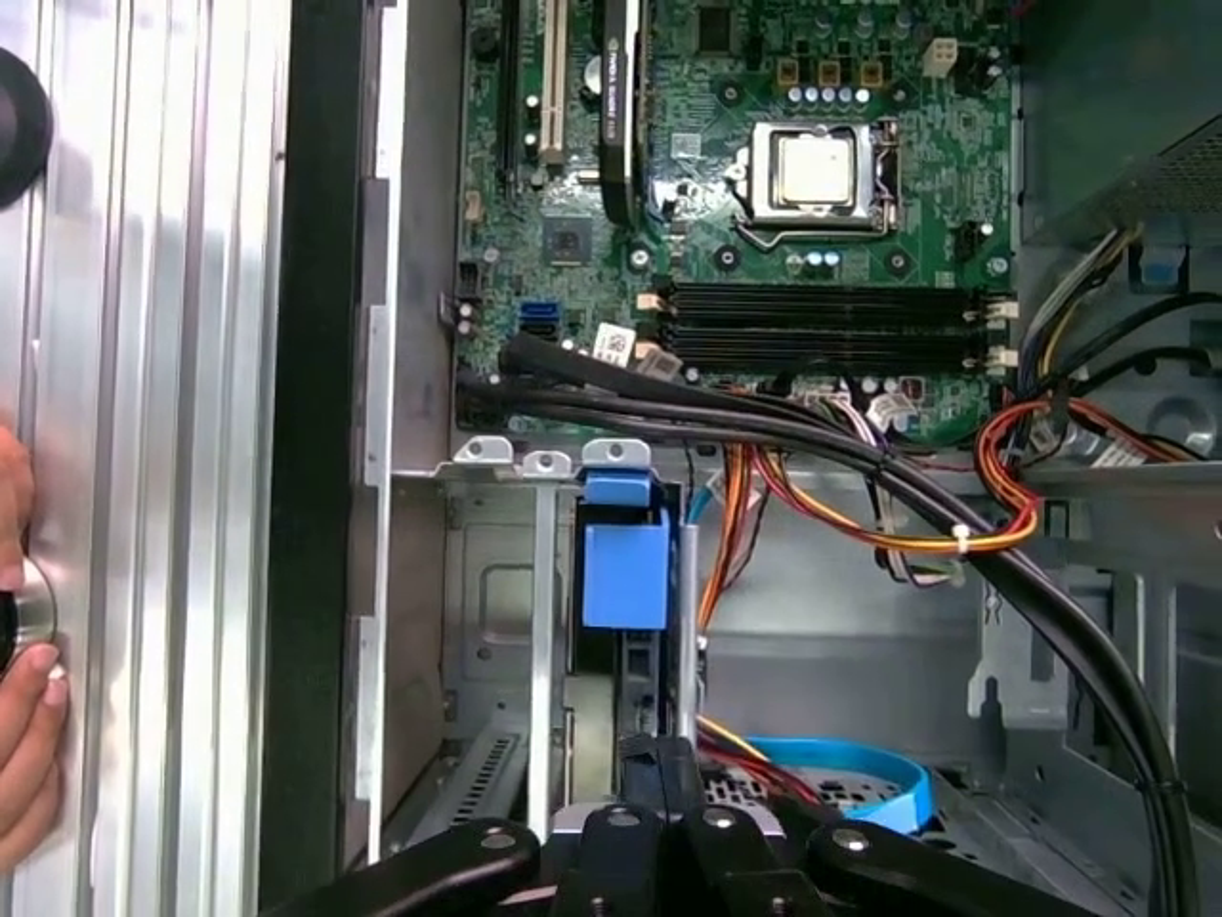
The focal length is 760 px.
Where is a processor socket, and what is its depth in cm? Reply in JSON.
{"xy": [808, 180], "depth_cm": 32.8}
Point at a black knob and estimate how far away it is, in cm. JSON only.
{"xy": [35, 128], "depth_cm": 36.1}
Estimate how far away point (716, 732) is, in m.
0.238
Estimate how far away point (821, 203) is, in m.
0.328
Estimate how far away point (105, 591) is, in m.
0.358
